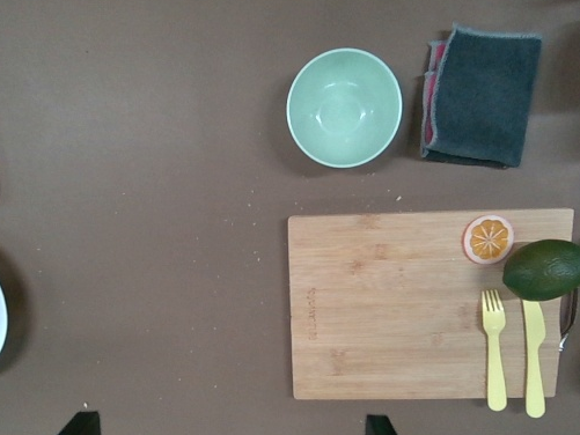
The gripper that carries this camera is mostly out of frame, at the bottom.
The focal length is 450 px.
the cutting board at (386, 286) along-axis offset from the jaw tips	38cm
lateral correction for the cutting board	16cm to the right
